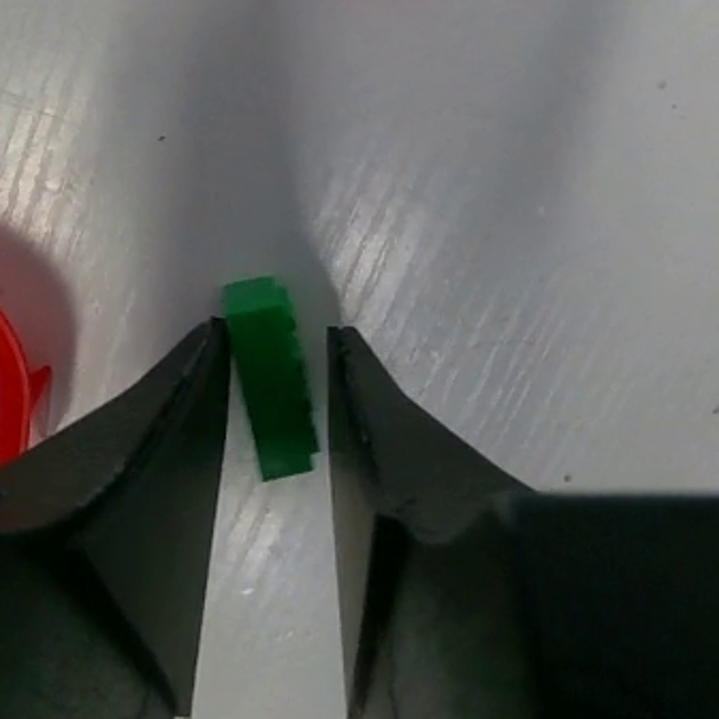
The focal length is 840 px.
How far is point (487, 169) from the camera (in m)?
0.150
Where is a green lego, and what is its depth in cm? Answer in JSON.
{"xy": [261, 321], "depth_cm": 14.3}
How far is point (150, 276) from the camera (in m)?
0.148
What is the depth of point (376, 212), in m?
0.150
